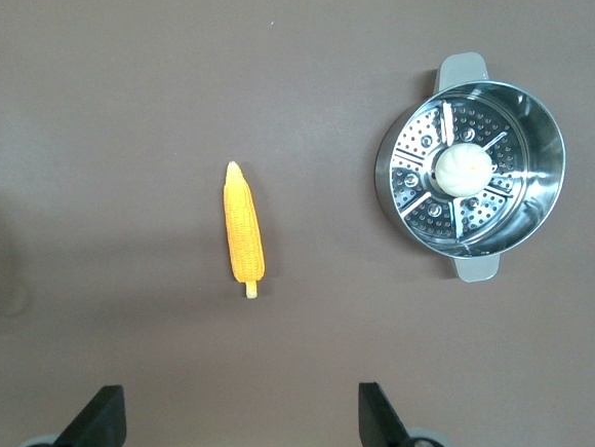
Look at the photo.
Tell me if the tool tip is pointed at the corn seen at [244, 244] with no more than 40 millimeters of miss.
Yes
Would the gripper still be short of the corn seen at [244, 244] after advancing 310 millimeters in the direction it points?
Yes
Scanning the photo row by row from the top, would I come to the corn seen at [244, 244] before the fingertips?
Yes
